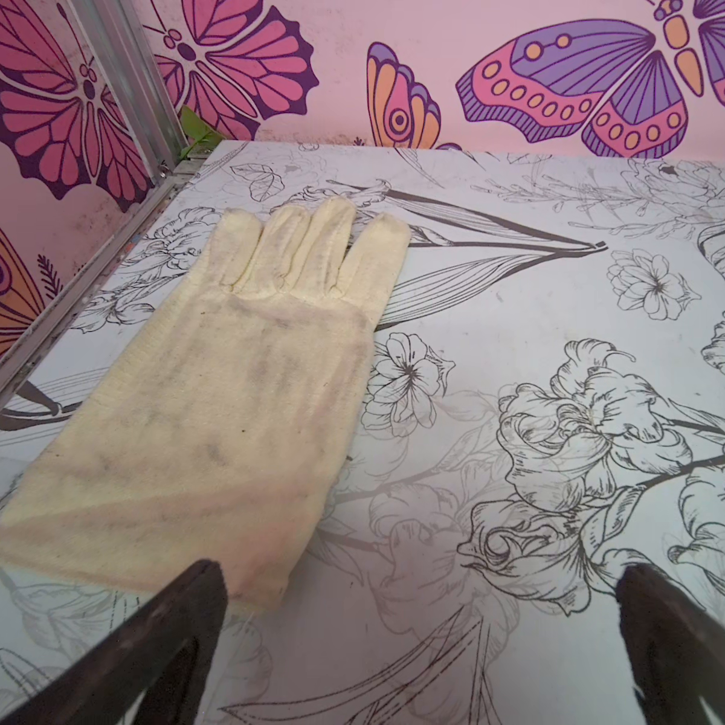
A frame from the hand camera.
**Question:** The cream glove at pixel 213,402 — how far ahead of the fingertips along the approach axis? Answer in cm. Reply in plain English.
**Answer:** Depth-wise, along the approach, the cream glove at pixel 213,402 lies in front of the fingers by 10.8 centimetres.

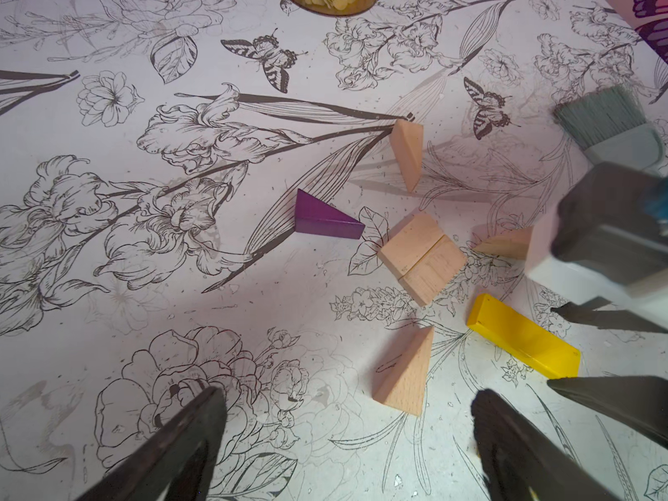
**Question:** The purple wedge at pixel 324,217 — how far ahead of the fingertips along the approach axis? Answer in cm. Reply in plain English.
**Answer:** Depth-wise, along the approach, the purple wedge at pixel 324,217 lies in front of the fingers by 15.1 centimetres.

